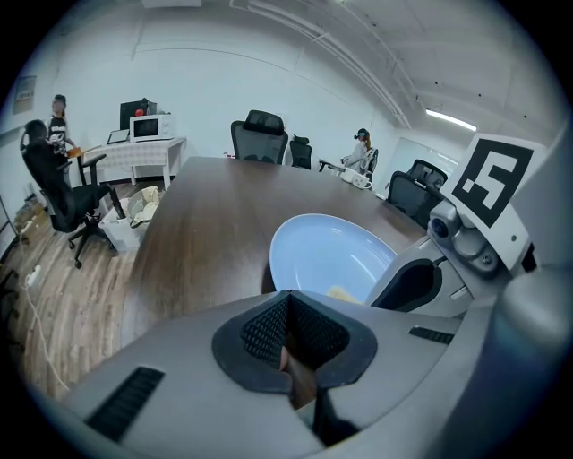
**Question:** How far is the pale blue plate from me, looking through this camera (cm)? No need to be exact.
**Answer:** ~22 centimetres.

